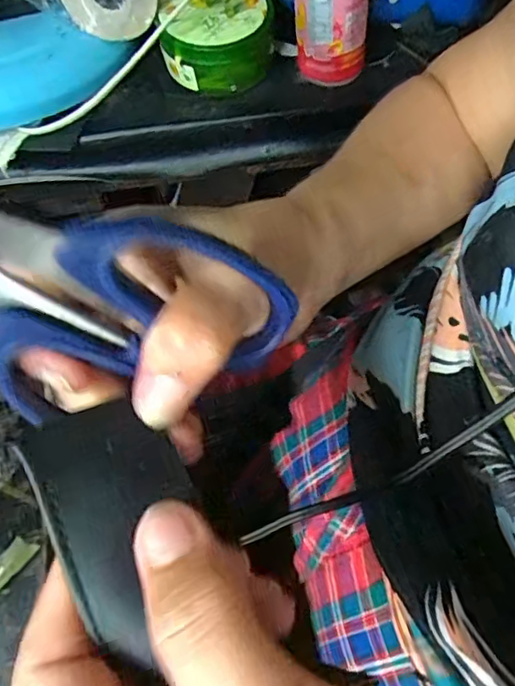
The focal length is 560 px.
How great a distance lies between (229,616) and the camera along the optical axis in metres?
0.13

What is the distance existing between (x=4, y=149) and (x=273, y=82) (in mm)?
243

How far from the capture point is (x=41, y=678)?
0.14m

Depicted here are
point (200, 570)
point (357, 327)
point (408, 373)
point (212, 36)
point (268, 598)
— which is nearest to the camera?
point (200, 570)

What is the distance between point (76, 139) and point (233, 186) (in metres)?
0.14

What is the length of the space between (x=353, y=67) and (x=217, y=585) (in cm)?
46.9

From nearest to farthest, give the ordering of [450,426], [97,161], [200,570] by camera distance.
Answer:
[200,570]
[450,426]
[97,161]

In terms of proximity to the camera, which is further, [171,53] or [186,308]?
[171,53]

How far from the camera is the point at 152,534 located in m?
0.14

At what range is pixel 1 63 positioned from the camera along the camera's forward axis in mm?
463

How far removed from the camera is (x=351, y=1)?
42.3 cm

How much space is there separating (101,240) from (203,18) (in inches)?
16.12

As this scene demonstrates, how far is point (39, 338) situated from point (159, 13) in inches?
16.44

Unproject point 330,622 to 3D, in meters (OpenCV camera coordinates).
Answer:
(0.039, 0.138, 0.304)

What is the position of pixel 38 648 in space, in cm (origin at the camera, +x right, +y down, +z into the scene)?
(-4.7, 6.5, 13.8)

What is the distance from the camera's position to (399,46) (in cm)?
50.6

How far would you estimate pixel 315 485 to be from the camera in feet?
1.06

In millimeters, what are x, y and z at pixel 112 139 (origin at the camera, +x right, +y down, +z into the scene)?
(-127, -183, 497)

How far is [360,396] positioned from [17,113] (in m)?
0.38

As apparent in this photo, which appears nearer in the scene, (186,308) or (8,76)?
(186,308)

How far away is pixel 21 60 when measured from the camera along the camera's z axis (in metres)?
0.47

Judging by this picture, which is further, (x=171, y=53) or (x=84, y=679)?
(x=171, y=53)

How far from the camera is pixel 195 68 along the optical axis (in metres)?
0.48
